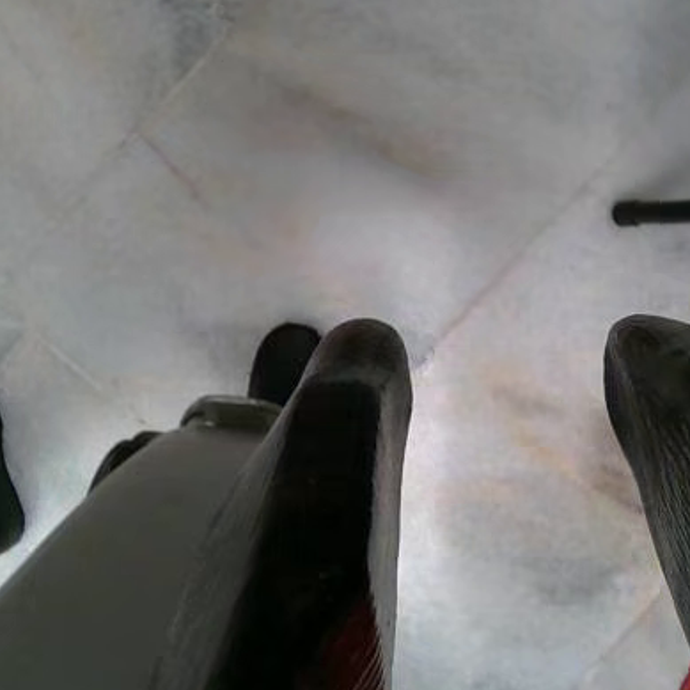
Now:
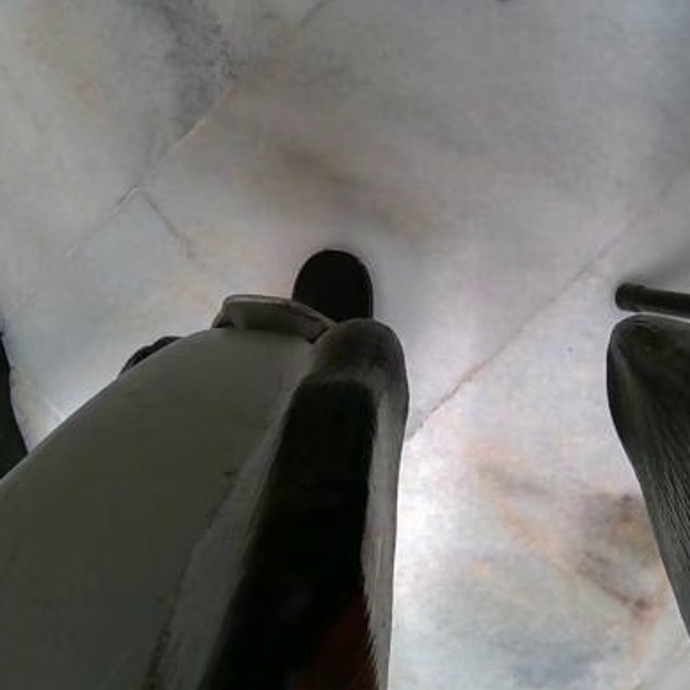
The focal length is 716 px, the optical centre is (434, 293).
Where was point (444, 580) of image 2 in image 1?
[464, 505]
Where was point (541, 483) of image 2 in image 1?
[553, 402]
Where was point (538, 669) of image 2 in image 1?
[561, 587]
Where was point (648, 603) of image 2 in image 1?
hidden
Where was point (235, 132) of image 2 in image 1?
[233, 72]
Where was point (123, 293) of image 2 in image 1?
[129, 237]
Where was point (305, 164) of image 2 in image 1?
[305, 100]
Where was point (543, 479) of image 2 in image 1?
[554, 398]
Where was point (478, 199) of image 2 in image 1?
[474, 127]
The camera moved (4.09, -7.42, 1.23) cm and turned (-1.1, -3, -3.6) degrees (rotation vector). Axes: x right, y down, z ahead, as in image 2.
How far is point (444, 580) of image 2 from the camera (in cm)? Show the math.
In image 1: (464, 505)
Lens distortion: small
Corrected for the turn = (464, 505) rotated by (1.1, 3, 3.6) degrees = (488, 493)
Parallax in y = 493 - 580 = -87 px
Pixels from centre = 493 - 293 = 200 px
Depth = (focal length * move down - pixels from centre * move ahead) / parallax = (716 * (-7.42) - 200 * 1.23) / (-87) = (-5312.72 - 246) / (-87) = -5558.72 / (-87) = 63.9 cm
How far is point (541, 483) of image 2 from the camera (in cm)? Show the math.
In image 1: (553, 402)
Lens distortion: small
Corrected for the turn = (553, 402) rotated by (1.1, 3, 3.6) degrees = (585, 397)
Parallax in y = 397 - 483 = -86 px
Pixels from centre = 397 - 293 = 104 px
Depth = (focal length * move down - pixels from centre * move ahead) / parallax = (716 * (-7.42) - 104 * 1.23) / (-86) = (-5312.72 - 127.92) / (-86) = -5440.64 / (-86) = 63.3 cm
